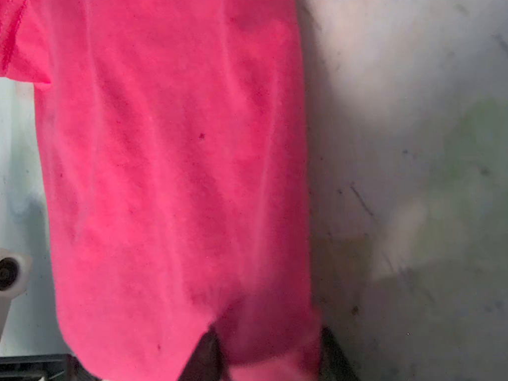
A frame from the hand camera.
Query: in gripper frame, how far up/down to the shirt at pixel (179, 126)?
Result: 4.5 cm up
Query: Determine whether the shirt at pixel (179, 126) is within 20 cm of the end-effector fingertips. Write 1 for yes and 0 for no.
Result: 1
